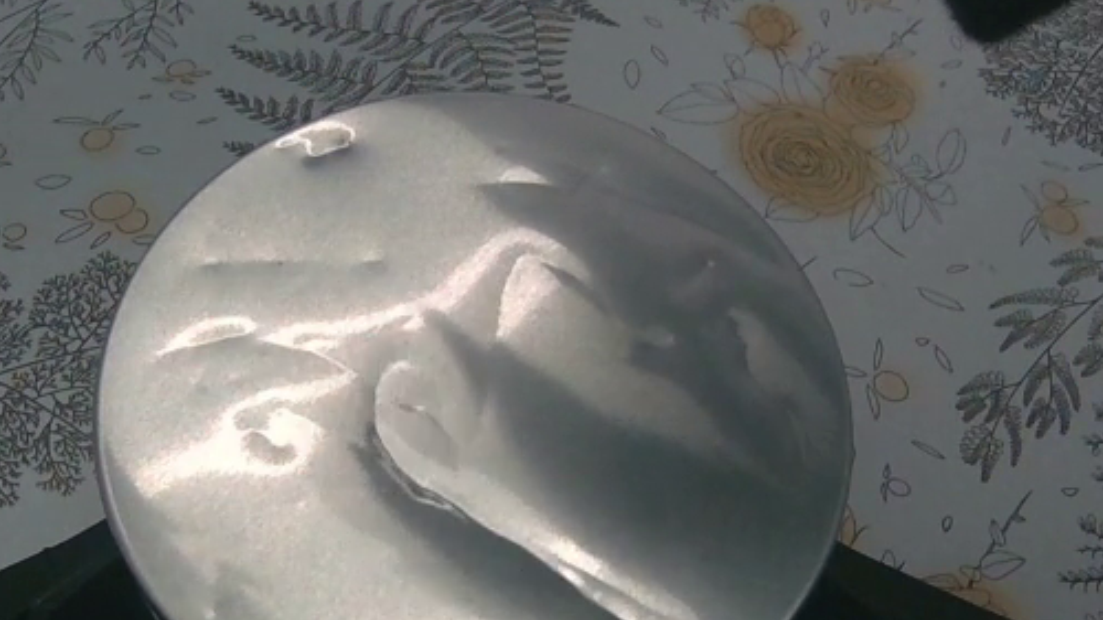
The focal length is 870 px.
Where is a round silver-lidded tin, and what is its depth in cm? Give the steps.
Location: (475, 407)
Endpoints: (98, 443), (850, 443)
Size in the image = 850 − 98 = 752 px
True size ≈ 8.0 cm
Distance = focal length × true size / size in the image = 870 × 8.0 / 752 = 9.3 cm
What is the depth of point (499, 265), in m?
0.10
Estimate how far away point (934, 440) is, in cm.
21.4
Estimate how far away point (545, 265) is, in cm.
10.0
